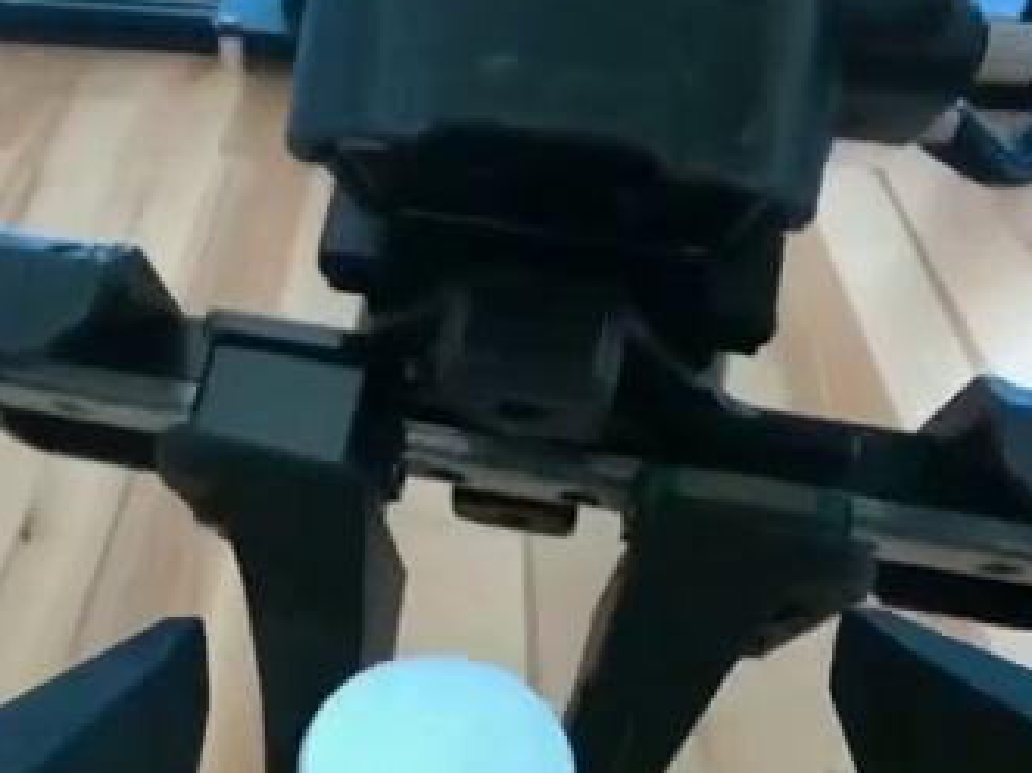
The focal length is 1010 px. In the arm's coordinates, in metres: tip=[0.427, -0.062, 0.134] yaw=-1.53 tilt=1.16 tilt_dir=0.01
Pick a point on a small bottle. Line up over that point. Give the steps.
Small bottle: at (434, 752)
Spot straight below the gripper: below the picture
Gap right in the picture ≈ -0.010 m
Gap up in the picture ≈ -0.016 m (measured parallel to the ground, though from here the point appears above the landing spot)
Picture right, in the arm's axes = (cos(yaw), sin(yaw)) = (cos(-1.53), sin(-1.53)) = (0.041, -0.999)
Picture up, in the arm's axes = (-sin(yaw), cos(yaw)) = (0.999, 0.041)
Move = gap right × picture right + gap up × picture up = -0.010 × (0.041, -0.999) + (-0.016) × (0.999, 0.041) = (-0.016, 0.009) m
Target = tip + move = (0.427, -0.062) + (-0.016, 0.009) = (0.411, -0.053) m
Length of the move = √((-0.016)² + 0.009²) = 0.018 m
Lined up before moving (within 0.02 m)? 0.018 < 0.02, so yes
